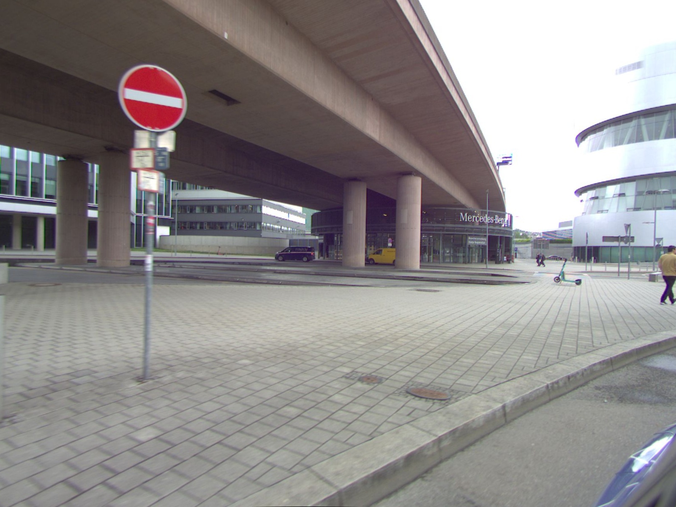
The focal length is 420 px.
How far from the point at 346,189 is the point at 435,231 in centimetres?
2307

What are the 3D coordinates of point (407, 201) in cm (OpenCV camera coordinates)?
(549, -403, 3415)

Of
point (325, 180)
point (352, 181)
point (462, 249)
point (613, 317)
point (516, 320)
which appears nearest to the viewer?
point (516, 320)

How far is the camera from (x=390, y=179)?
38.9 meters

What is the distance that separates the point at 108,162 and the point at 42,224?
42388 mm

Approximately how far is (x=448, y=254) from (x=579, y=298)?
2280 inches

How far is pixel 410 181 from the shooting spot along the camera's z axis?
112 feet

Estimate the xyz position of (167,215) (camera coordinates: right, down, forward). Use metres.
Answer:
(-31.85, -6.92, 76.41)

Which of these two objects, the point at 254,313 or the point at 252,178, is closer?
the point at 254,313

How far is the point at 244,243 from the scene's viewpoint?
66.4m

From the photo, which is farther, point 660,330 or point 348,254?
point 348,254

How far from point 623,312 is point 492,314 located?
3723 mm

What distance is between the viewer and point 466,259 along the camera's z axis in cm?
5852

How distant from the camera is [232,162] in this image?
36063 mm

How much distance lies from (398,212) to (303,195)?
1866cm

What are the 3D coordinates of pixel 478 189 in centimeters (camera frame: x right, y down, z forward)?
(1987, -888, 6137)

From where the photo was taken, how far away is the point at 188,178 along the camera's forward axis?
38.4m

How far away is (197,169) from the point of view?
34391 mm

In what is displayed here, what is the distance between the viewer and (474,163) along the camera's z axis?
44404 mm

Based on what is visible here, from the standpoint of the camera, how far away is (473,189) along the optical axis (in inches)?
2410

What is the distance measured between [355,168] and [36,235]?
4305 cm

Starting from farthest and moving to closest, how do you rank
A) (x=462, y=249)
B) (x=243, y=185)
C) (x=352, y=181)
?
(x=462, y=249) → (x=243, y=185) → (x=352, y=181)

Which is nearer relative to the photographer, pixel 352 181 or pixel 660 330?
pixel 660 330
